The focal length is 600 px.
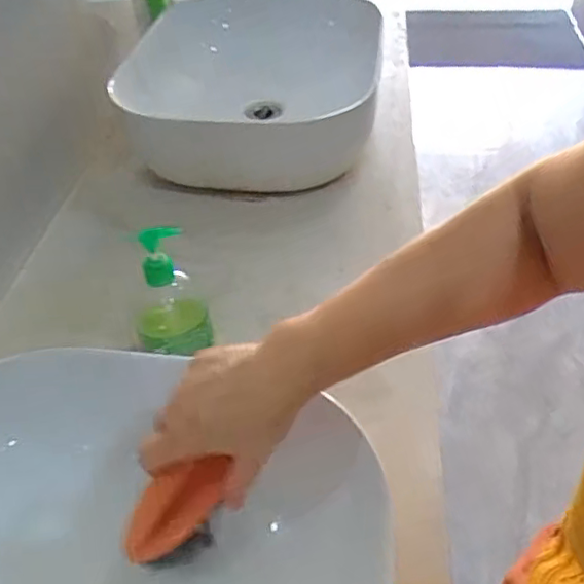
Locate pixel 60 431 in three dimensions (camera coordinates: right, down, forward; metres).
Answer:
(-0.184, 0.110, 0.485)

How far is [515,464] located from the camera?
1420mm

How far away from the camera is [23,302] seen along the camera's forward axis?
80.3cm

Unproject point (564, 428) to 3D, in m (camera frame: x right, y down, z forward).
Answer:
(0.657, 0.328, 1.450)

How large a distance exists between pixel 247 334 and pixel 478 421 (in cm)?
89.2

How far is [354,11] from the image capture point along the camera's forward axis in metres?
1.073

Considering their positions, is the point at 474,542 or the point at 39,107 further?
the point at 474,542

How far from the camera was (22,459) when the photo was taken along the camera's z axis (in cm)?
47.4

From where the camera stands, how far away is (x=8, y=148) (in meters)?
1.220

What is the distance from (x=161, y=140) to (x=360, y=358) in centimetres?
52.4

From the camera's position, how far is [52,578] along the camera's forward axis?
0.460 m

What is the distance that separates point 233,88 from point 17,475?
2.787 feet

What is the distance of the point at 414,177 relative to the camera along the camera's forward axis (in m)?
0.896

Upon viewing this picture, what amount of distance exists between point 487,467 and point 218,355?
1.175m

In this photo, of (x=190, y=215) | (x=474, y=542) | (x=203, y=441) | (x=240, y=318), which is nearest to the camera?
(x=203, y=441)

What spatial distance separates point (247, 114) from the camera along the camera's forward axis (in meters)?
1.051

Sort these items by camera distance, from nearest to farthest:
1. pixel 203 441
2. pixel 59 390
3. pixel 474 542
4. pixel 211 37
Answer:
pixel 203 441 → pixel 59 390 → pixel 211 37 → pixel 474 542

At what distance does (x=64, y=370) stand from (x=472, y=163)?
1.915 m

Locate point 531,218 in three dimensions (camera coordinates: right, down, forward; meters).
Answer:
(0.147, -0.045, 0.368)

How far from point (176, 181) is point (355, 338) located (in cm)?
57.9

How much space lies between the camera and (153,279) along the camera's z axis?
0.626 m

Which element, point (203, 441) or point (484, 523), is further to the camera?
point (484, 523)

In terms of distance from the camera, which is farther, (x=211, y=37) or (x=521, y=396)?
(x=521, y=396)
